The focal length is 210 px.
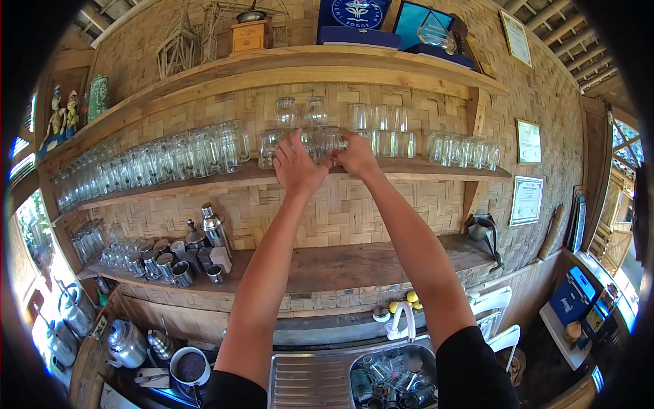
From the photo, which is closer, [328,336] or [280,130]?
[280,130]

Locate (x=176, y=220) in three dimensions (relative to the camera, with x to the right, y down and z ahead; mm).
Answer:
(-567, 23, 628)

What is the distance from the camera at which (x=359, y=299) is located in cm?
80.5

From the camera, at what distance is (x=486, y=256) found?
592mm

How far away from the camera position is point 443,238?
2.344ft

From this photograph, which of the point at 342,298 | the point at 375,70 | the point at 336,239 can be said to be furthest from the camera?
the point at 342,298

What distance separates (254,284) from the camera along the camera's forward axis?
0.852 feet

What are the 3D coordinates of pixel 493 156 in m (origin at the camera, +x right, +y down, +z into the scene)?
(0.542, -0.190, 0.513)

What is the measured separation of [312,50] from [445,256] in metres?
0.474

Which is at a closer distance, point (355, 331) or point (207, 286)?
point (207, 286)

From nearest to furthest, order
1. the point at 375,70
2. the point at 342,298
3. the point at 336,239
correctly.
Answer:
the point at 375,70
the point at 336,239
the point at 342,298

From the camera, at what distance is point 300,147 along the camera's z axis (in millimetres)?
414

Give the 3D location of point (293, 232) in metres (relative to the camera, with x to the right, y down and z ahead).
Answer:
(-0.059, 0.030, 0.337)

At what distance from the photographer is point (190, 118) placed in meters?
0.537

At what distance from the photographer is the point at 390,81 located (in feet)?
1.743

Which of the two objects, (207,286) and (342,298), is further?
(342,298)

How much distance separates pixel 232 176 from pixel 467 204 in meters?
0.806

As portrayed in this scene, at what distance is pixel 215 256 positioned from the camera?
55.3cm

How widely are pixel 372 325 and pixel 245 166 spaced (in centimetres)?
72.9

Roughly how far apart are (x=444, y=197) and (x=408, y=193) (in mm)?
156

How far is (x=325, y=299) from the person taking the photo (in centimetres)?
79.2

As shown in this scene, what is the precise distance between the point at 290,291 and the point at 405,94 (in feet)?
2.306

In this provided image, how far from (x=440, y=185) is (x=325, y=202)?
0.418m
